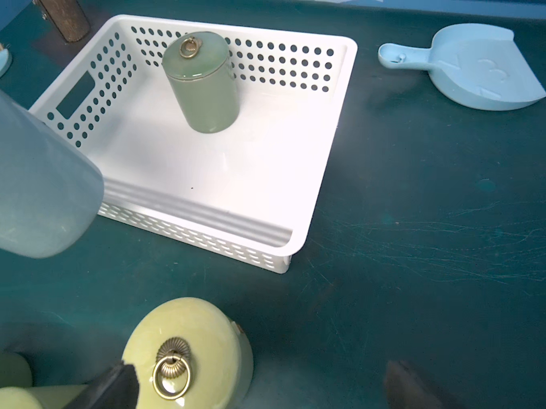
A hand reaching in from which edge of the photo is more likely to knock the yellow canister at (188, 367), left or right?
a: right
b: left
b
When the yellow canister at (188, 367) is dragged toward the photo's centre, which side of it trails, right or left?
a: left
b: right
a
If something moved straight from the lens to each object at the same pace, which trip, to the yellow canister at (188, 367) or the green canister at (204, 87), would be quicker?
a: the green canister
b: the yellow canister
b
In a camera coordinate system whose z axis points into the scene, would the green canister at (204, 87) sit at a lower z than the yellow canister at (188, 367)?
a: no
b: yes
a
